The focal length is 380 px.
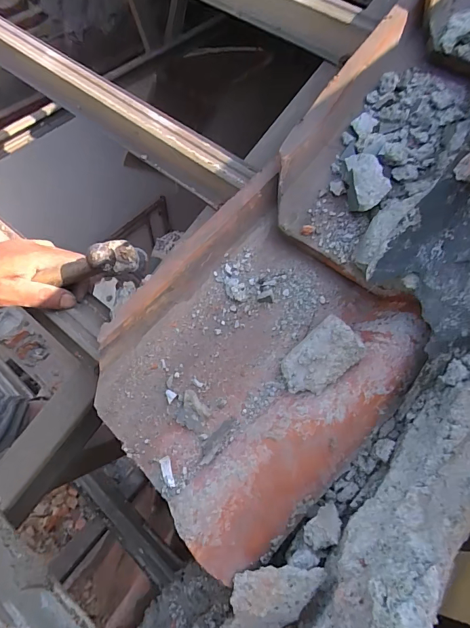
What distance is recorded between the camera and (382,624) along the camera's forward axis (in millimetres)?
177

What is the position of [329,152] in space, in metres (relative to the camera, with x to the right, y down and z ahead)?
(0.087, -0.148, 0.345)

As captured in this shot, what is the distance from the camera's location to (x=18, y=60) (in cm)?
49.3

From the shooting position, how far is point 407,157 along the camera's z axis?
0.332m

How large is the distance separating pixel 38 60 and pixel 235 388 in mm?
483

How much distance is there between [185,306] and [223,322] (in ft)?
0.127

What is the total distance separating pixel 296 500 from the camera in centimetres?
26.5

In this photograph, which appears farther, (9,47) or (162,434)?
(9,47)

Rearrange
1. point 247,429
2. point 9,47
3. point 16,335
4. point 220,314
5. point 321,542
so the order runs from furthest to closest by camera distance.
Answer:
point 16,335
point 9,47
point 220,314
point 247,429
point 321,542

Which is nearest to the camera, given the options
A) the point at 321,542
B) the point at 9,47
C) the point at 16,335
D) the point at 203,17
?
the point at 321,542

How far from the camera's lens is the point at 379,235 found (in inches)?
10.87

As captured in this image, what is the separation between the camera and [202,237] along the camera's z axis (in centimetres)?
34.2

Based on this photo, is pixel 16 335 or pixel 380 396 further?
pixel 16 335

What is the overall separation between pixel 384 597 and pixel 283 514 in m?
0.087

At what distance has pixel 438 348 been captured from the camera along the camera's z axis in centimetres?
24.7

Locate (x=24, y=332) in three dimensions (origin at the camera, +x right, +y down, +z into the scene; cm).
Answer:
(-79.1, 6.8, 143.3)

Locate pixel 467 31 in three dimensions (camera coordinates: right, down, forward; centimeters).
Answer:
(20.7, -25.1, 33.2)

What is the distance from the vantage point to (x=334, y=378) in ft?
0.896

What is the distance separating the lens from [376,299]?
0.316m

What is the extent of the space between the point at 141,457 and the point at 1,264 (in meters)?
0.219

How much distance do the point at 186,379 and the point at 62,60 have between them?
1.430ft

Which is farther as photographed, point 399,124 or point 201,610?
point 399,124

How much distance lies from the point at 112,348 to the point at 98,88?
32.5 centimetres
